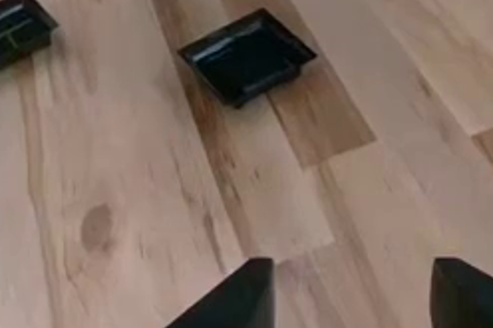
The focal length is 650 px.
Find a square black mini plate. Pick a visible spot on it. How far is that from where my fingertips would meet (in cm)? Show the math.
Where the fingertips would meet: at (363, 279), depth ≈ 10.9 cm
Square black mini plate: at (251, 58), depth ≈ 38.4 cm
Forward = object depth − fingertip depth = 38.4 − 10.9 = 27.5 cm
Right of the fingertips ≈ -4.0 cm
Down from the fingertips ≈ -8.5 cm
Straight-line distance = √(forward² + right² + down²) = √(27.5² + (-4.0)² + (-8.5)²) = 29.1 cm
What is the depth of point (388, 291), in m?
0.29
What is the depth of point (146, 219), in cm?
33.2
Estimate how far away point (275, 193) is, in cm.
33.1
